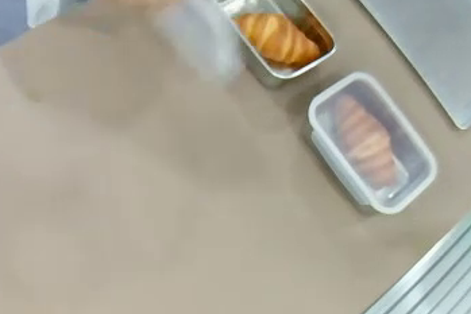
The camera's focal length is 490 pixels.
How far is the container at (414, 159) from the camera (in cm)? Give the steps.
Physical span ≈ 19.4 cm
Edge pixels: (328, 89), (412, 201)
Span in pixels = √((412 − 328)² + (201 − 89)²) = 140 px
Distance from the camera = focal length × physical span ÷ span in pixels = 490 × 19.4 ÷ 140 = 67.9 cm
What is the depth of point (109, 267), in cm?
59.3
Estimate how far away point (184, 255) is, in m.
0.615
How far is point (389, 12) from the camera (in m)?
0.784
